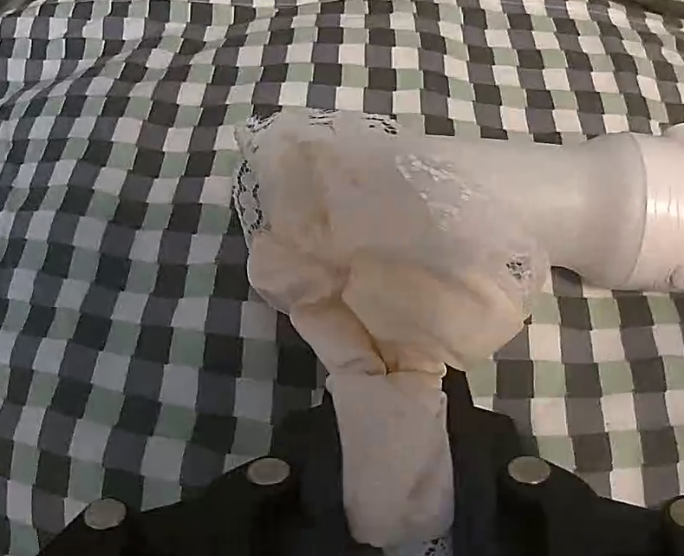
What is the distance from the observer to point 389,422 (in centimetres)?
9.2

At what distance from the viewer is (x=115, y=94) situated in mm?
175

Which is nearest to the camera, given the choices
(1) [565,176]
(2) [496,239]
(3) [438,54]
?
(2) [496,239]

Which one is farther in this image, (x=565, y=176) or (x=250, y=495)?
(x=565, y=176)

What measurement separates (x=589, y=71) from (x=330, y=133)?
0.417ft

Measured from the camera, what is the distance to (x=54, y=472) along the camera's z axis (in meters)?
0.11

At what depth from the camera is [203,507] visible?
0.07 metres

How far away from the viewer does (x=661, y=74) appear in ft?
0.56

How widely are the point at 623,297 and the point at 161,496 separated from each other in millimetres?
131

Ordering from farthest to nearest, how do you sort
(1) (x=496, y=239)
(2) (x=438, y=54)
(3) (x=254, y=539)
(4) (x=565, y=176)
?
(2) (x=438, y=54), (4) (x=565, y=176), (1) (x=496, y=239), (3) (x=254, y=539)

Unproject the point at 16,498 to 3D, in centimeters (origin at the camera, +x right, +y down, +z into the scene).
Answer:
(-8.2, 5.6, 10.8)

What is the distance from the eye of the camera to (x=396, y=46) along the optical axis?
18.0 centimetres

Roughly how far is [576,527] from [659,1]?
0.23m

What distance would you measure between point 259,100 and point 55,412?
0.12m

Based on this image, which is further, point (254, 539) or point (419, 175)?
point (419, 175)

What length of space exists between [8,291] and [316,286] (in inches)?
4.02

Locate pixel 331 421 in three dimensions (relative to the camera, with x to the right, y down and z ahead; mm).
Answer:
(-2, 27, 97)

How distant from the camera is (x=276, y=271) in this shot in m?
0.11

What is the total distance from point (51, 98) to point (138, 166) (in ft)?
0.20

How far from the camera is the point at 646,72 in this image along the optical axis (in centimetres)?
17.0

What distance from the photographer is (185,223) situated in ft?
0.49

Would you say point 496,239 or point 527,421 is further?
point 527,421

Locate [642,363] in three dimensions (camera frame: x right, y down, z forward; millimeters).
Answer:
(80, 24, 126)
